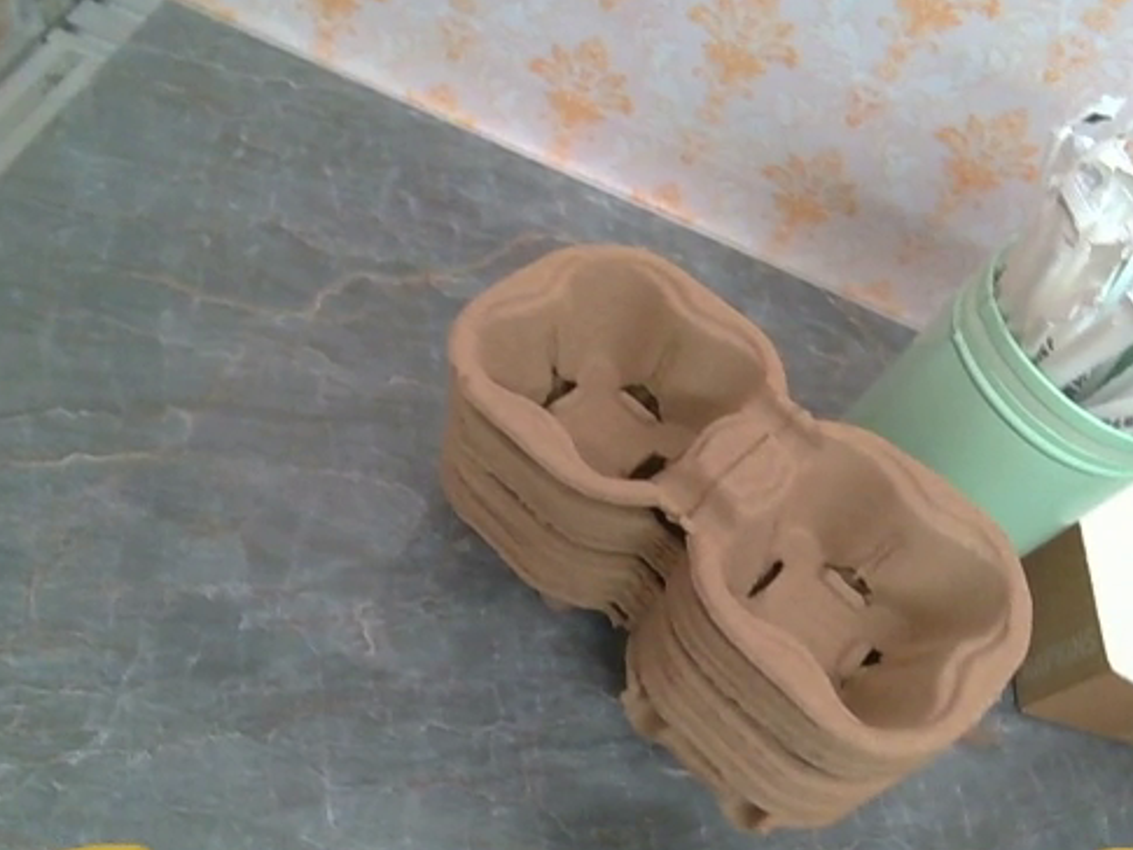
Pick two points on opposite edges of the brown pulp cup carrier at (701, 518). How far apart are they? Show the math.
Physical size ≈ 20.8 cm
Endpoints: (474, 302), (942, 748)
Size in the image = √((942 − 474)² + (748 − 302)²) = 646 px
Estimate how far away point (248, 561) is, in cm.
36.0
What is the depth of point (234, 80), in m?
0.474
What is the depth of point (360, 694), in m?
0.350
